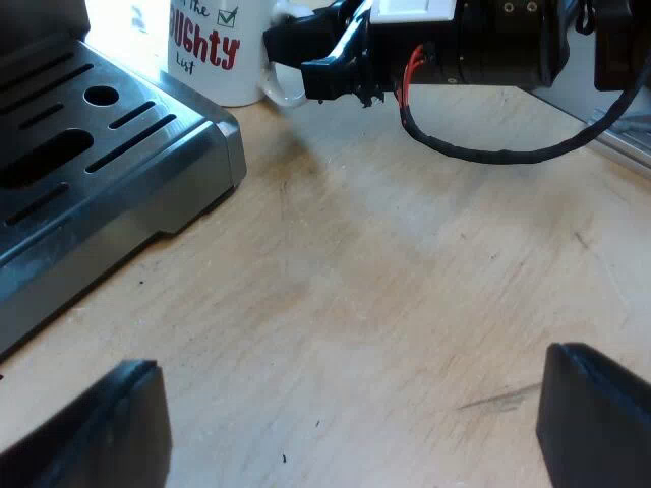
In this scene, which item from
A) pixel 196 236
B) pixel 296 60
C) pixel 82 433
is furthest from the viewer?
pixel 296 60

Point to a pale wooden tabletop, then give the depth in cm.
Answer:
(407, 264), 40.5 cm

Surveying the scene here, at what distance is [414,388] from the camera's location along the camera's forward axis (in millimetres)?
346

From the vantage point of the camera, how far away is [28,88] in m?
0.342

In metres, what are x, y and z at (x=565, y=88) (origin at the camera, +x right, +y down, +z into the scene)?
(0.207, -0.153, 0.556)

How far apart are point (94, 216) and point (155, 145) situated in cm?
5.7

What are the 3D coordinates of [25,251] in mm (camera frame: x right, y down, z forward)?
(-138, -4, 280)

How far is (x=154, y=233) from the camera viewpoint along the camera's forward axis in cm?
34.3

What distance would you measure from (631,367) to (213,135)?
0.969ft

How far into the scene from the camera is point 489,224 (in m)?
0.449

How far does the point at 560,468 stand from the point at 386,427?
22.2 cm

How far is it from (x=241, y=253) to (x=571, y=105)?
1.161 feet

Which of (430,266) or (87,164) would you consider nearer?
(87,164)

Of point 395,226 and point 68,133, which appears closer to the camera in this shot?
point 68,133

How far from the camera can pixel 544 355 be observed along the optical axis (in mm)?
383

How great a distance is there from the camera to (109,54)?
380 millimetres

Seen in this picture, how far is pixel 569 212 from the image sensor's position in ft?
1.567

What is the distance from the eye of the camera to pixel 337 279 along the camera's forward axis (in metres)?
0.383
